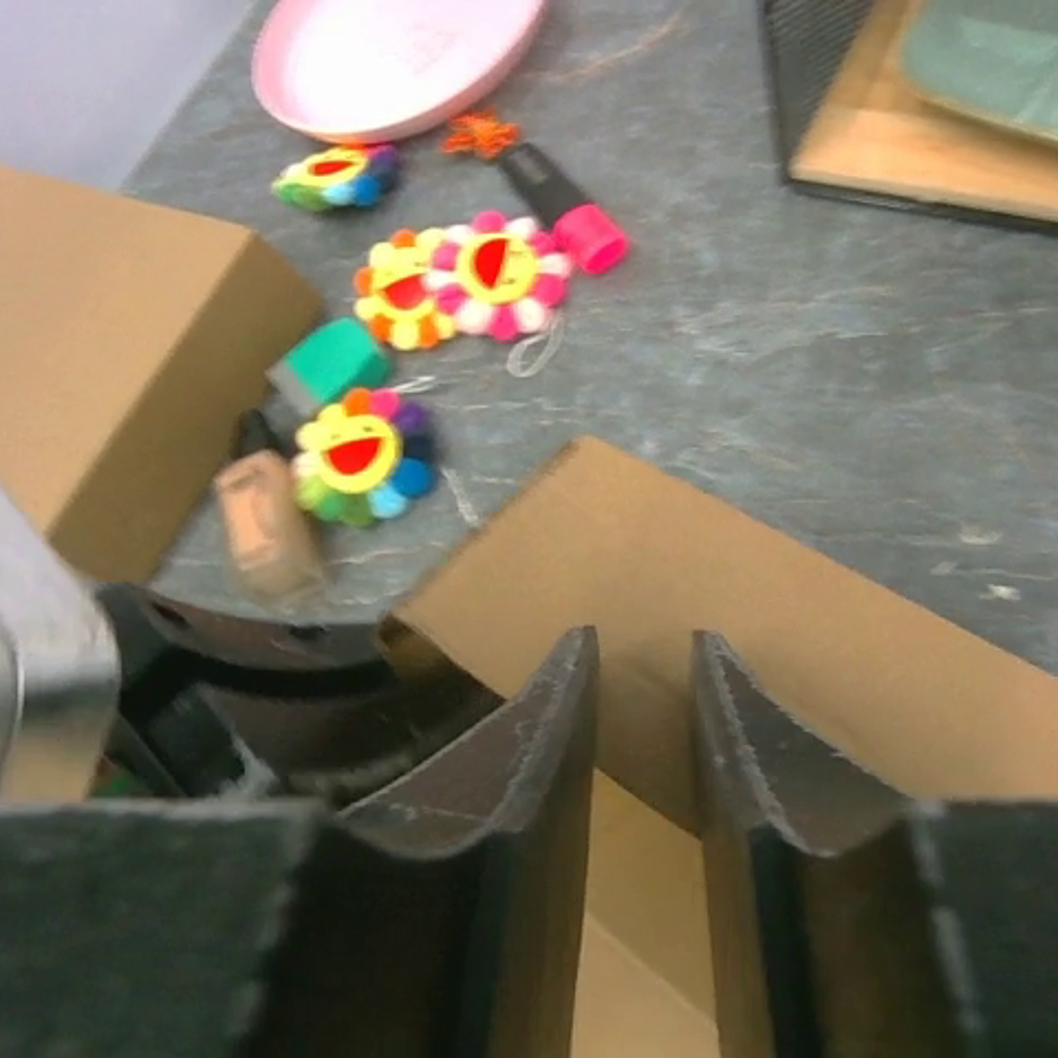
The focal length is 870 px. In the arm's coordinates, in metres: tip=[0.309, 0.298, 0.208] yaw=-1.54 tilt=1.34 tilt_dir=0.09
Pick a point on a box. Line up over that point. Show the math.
Box: pixel (611, 545)
Where the gripper would land: (657, 667)
Error right in the image ≈ -0.010 m
Error up in the image ≈ 0.026 m
Image right, in the arm's axes = (cos(yaw), sin(yaw)) = (cos(-1.54), sin(-1.54)) = (0.031, -1.000)
Image up, in the arm's axes = (-sin(yaw), cos(yaw)) = (1.000, 0.031)
Move = error right × image right + error up × image up = -0.010 × (0.031, -1.000) + 0.026 × (1.000, 0.031) = (0.026, 0.011) m
Goal = tip + move = (0.309, 0.298) + (0.026, 0.011) = (0.335, 0.309) m
Distance to move = √(0.026² + 0.011²) = 0.028 m
Lined up before the move (within 0.02 m)? 0.028 ≥ 0.02, so no
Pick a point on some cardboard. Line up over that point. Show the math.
Cardboard: pixel (122, 325)
Where the gripper would land: (657, 667)
Error right in the image ≈ -0.297 m
Error up in the image ≈ 0.233 m
Image right, in the arm's axes = (cos(yaw), sin(yaw)) = (cos(-1.54), sin(-1.54)) = (0.031, -1.000)
Image up, in the arm's axes = (-sin(yaw), cos(yaw)) = (1.000, 0.031)
Move = error right × image right + error up × image up = -0.297 × (0.031, -1.000) + 0.233 × (1.000, 0.031) = (0.224, 0.304) m
Goal = tip + move = (0.309, 0.298) + (0.224, 0.304) = (0.533, 0.602) m
Distance to move = √(0.224² + 0.304²) = 0.378 m
Lined up before the move (within 0.02 m)? 0.378 ≥ 0.02, so no
